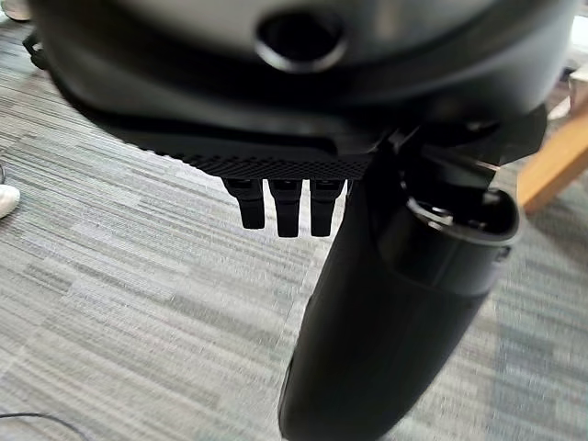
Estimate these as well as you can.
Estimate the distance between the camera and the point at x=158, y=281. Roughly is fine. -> 69 centimetres
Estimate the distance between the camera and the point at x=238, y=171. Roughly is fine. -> 8 centimetres
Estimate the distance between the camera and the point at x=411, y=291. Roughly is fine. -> 6 centimetres
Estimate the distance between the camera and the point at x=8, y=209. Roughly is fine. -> 79 centimetres
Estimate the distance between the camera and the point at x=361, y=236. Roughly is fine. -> 7 centimetres
